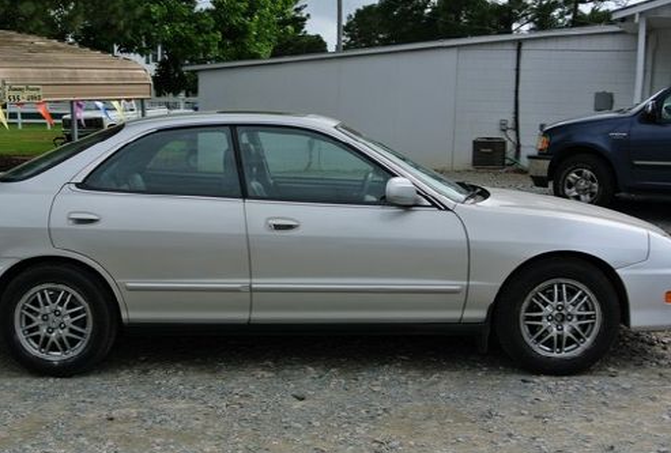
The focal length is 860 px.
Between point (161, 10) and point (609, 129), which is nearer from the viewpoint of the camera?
point (609, 129)

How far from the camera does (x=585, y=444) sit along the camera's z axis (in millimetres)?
4040

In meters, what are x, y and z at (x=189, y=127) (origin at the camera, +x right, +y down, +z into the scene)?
(-0.85, -0.58, 4.99)

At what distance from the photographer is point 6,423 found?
4.19m

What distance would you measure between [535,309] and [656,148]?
5471 millimetres

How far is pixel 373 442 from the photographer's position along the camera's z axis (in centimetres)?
401

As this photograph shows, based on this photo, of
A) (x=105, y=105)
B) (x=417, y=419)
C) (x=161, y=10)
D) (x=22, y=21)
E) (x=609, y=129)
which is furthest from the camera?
(x=105, y=105)

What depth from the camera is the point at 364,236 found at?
15.6 ft

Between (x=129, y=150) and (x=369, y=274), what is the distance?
1.54m

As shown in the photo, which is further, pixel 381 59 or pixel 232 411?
pixel 381 59

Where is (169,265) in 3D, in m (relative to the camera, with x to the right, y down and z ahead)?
(-0.92, 0.22, 4.74)

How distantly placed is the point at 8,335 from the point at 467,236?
263 centimetres

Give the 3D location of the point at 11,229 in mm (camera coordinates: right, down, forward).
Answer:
(-1783, 14, 4680)

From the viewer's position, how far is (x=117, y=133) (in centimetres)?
498

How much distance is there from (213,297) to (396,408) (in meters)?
1.19

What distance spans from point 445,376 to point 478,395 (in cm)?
33

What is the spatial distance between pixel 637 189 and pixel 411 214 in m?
5.84

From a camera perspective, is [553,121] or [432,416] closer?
[432,416]

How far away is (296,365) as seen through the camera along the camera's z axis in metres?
5.10

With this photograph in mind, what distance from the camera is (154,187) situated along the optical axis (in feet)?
15.9

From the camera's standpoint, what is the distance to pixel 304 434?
4.09 metres

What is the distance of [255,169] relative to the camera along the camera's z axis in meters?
4.91

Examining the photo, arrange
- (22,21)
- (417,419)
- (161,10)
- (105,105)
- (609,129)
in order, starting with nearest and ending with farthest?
(417,419) < (609,129) < (22,21) < (161,10) < (105,105)
